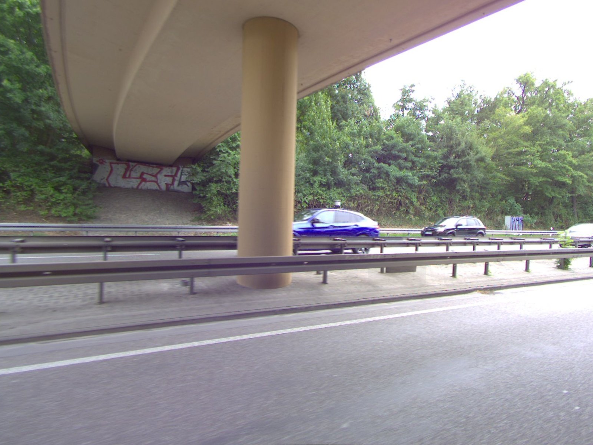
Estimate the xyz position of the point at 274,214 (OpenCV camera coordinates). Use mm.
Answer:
(-410, -148, 6959)

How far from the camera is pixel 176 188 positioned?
27.4 meters

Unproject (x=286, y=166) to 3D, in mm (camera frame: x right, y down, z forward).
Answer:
(-184, -1037, 7074)

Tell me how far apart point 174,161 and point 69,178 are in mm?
7841

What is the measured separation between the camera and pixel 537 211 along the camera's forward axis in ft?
143

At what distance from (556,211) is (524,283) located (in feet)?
144

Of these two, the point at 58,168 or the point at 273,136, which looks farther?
the point at 58,168

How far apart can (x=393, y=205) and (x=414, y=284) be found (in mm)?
23728

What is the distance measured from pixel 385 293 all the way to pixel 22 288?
6.32m

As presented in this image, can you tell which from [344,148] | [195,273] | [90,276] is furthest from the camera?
[344,148]

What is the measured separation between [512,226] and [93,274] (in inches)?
1560

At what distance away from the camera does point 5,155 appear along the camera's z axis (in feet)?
63.7

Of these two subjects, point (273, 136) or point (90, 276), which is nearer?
point (90, 276)

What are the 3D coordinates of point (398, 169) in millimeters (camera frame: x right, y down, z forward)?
(8802, -4362, 30792)

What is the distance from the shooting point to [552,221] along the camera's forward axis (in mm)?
43449

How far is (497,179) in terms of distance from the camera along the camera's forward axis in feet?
122

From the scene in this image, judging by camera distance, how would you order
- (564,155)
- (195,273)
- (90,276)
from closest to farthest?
(90,276) < (195,273) < (564,155)

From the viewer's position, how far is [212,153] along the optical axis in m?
25.1

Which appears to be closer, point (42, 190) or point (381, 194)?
point (42, 190)

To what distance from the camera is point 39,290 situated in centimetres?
618

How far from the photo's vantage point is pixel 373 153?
31.1m

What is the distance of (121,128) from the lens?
17.3 m

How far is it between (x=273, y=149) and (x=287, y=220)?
1.33 m
